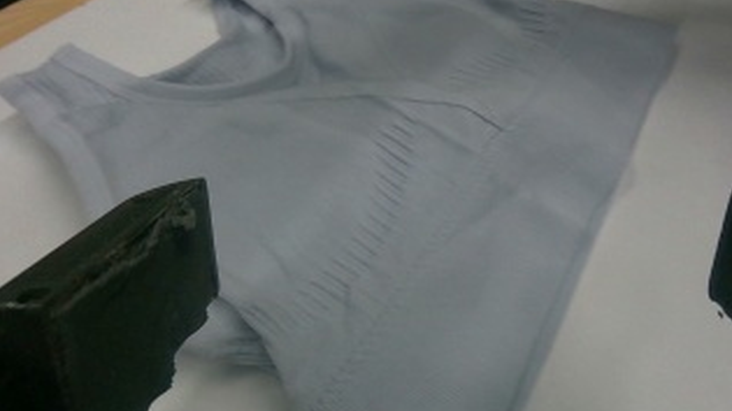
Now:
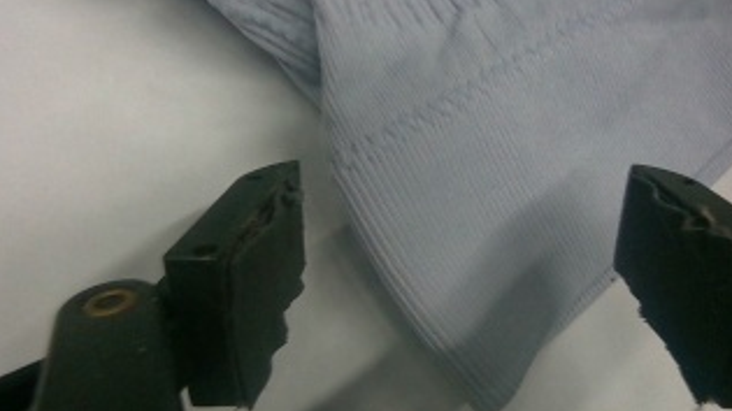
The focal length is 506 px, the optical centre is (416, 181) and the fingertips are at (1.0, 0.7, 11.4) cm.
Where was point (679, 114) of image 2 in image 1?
[523, 268]
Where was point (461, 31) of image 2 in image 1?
[352, 301]
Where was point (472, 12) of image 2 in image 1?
[355, 284]
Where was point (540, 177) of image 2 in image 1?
[440, 369]
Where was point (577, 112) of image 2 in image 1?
[447, 311]
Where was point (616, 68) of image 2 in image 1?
[463, 266]
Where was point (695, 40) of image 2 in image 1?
[514, 211]
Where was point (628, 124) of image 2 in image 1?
[489, 295]
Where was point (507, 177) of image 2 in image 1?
[416, 381]
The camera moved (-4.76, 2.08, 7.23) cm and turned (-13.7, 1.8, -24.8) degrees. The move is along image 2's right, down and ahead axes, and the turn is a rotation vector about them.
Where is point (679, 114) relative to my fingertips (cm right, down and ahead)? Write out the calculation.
Same point in image 1: (523, 268)
Lens distortion: small
With the camera's turn undone = (523, 268) rotated by (13.7, -1.8, 24.8) degrees = (485, 182)
Disparity in x = 485 - 679 = -194 px
Pixels from centre = 485 - 416 = 69 px
Depth = (focal length · move right - pixels from centre · move ahead) / disparity = (506 · (-4.76) - 69 · 7.23) / (-194) = (-2408.56 - 498.87) / (-194) = -2907.43 / (-194) = 15.0 cm
Right of the camera = (x - centre x) · depth / focal length = (679 - 416) · 15.0 / 506 = 7.8 cm
Down from the camera = (y - centre y) · depth / focal length = (114 - 181) · 15.0 / 506 = -2.0 cm
Offset = (right, down, depth) - fingertips = (7.8, -2.0, 15.0) - (1.0, 0.7, 11.4) = (6.8, -2.7, 3.6) cm
Would the fingertips close on that exact spot? no
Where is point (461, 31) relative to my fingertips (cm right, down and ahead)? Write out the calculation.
Same point in image 1: (352, 301)
Lens distortion: small
With the camera's turn undone = (352, 301) rotated by (13.7, -1.8, 24.8) degrees = (319, 141)
Disparity in x = 319 - 461 = -142 px
Pixels from centre = 319 - 416 = -97 px
Depth = (focal length · move right - pixels from centre · move ahead) / disparity = (506 · (-4.76) - (-97) · 7.23) / (-142) = (-2408.56 - (-701.31)) / (-142) = -1707.25 / (-142) = 12.0 cm
Right of the camera = (x - centre x) · depth / focal length = (461 - 416) · 12.0 / 506 = 1.1 cm
Down from the camera = (y - centre y) · depth / focal length = (31 - 181) · 12.0 / 506 = -3.6 cm
Offset = (right, down, depth) - fingertips = (1.1, -3.6, 12.0) - (1.0, 0.7, 11.4) = (0.1, -4.3, 0.6) cm
Would the fingertips close on that exact spot? no
